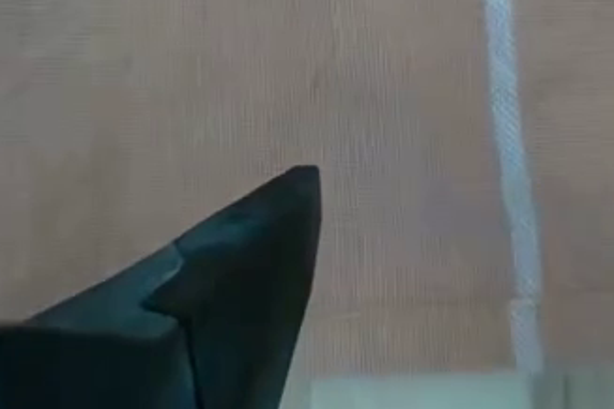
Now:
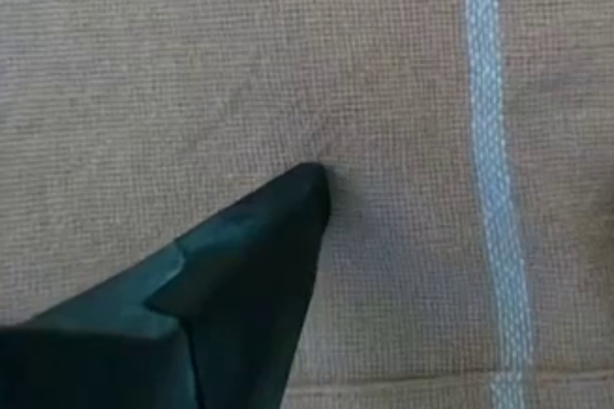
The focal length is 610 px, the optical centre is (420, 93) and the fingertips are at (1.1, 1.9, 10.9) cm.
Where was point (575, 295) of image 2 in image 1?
[582, 238]
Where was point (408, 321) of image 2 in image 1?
[431, 259]
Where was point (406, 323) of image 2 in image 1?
[429, 261]
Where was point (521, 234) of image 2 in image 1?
[534, 192]
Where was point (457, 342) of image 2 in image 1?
[475, 275]
